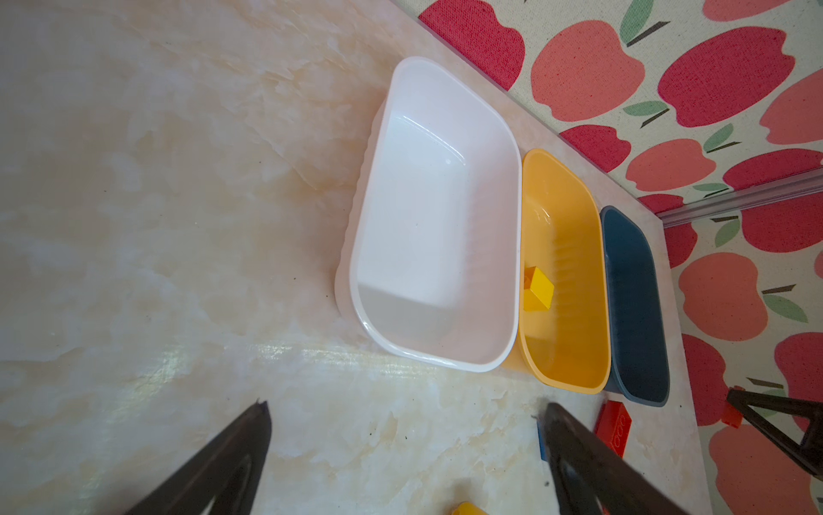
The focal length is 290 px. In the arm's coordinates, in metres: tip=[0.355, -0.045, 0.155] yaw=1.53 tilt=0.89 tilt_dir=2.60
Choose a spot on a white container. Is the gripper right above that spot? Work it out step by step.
White container: at (427, 280)
Where the gripper would land: (301, 377)
Offset right in the image ≈ 0.115 m
Offset up in the image ≈ 0.079 m
Image right, in the arm's axes = (cos(yaw), sin(yaw)) = (cos(1.53), sin(1.53)) = (0.041, 0.999)
Image up, in the arm's axes = (-sin(yaw), cos(yaw)) = (-0.999, 0.041)
Move = offset right × image right + offset up × image up = 0.115 × (0.041, 0.999) + 0.079 × (-0.999, 0.041) = (-0.074, 0.118) m
Goal = tip + move = (0.355, -0.045) + (-0.074, 0.118) = (0.281, 0.073) m
Distance to move = √((-0.074)² + 0.118²) = 0.139 m
Lined up (within 0.02 m)? 0.139 ≥ 0.02, so no
